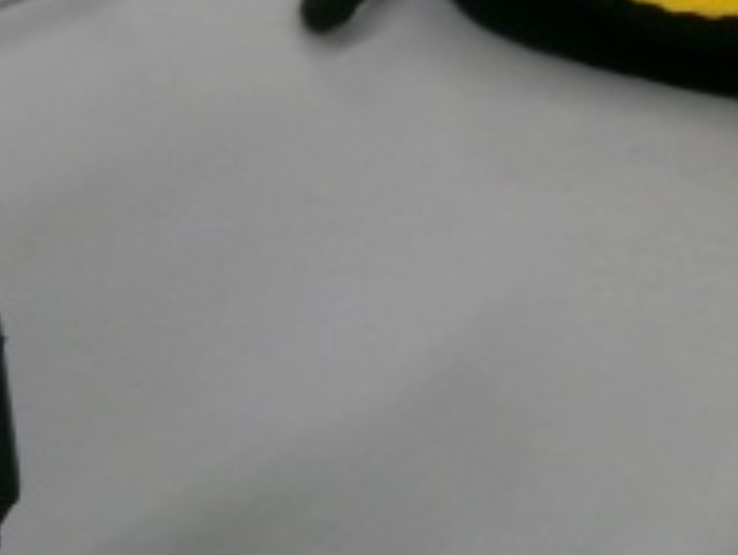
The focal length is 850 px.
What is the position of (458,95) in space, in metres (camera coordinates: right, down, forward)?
(0.020, -0.042, 0.199)

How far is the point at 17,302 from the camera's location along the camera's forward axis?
0.15 meters

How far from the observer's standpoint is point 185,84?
19.0 cm

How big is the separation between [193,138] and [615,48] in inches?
4.14

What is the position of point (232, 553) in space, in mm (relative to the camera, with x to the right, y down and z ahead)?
(-22, 44, 133)

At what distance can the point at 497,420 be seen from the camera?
15.3cm

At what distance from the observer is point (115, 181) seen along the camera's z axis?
0.17 m

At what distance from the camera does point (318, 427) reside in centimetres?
14.7

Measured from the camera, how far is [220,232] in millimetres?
168

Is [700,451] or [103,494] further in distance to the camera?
[700,451]

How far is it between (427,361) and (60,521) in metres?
0.07

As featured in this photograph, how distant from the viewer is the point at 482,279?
170 mm

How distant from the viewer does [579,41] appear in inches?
8.42

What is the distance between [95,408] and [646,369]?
102mm

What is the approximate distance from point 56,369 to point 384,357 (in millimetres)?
59

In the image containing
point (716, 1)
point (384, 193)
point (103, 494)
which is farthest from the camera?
point (716, 1)

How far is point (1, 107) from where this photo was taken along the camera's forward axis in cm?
17.9

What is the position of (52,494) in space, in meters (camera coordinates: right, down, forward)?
(-0.051, 0.035, 0.134)

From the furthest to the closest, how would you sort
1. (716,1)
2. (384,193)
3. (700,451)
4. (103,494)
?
(716,1) > (384,193) > (700,451) > (103,494)

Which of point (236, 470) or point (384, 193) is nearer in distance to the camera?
point (236, 470)

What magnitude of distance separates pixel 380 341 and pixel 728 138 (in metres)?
0.10

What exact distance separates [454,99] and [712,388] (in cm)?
8.4

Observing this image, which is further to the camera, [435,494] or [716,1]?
[716,1]
